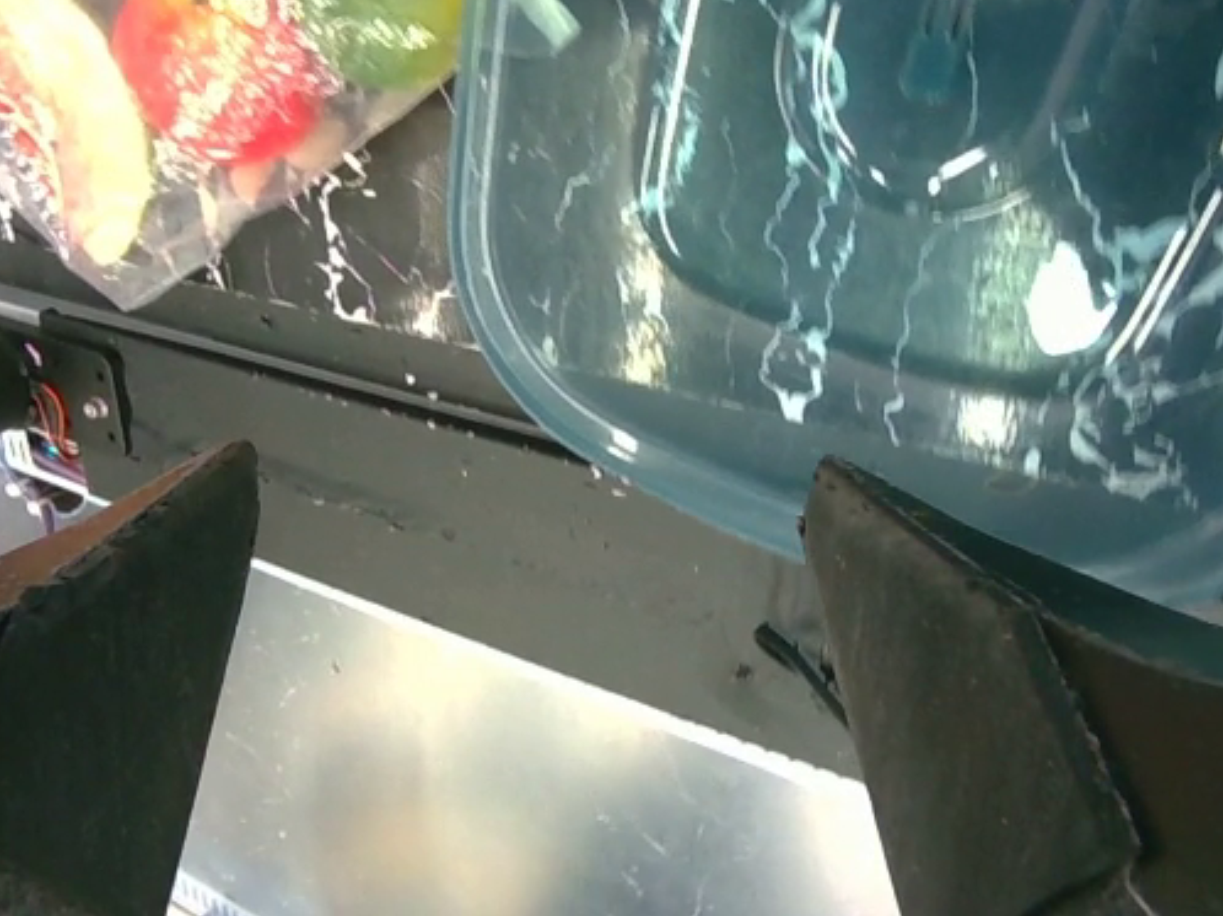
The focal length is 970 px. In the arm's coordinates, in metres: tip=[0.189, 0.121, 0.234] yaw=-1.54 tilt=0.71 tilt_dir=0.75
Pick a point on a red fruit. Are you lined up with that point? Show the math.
Red fruit: pixel (229, 82)
Going straight down, the gripper lands at: (844, 195)
Gap right in the image ≈ -0.211 m
Gap up in the image ≈ 0.036 m
Image right, in the arm's axes = (cos(yaw), sin(yaw)) = (cos(-1.54), sin(-1.54)) = (0.031, -1.000)
Image up, in the arm's axes = (-sin(yaw), cos(yaw)) = (1.000, 0.031)
Move = gap right × image right + gap up × image up = -0.211 × (0.031, -1.000) + 0.036 × (1.000, 0.031) = (0.029, 0.212) m
Target = tip + move = (0.189, 0.121) + (0.029, 0.212) = (0.218, 0.333) m
Length of the move = √(0.029² + 0.212²) = 0.214 m
Lined up (within 0.02 m)? 0.214 ≥ 0.02, so no
